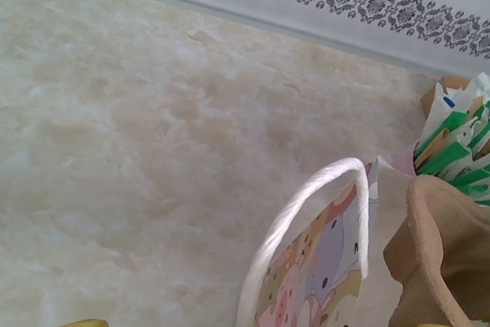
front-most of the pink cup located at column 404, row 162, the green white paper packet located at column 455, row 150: green white paper packet
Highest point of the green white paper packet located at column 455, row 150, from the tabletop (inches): 8.7
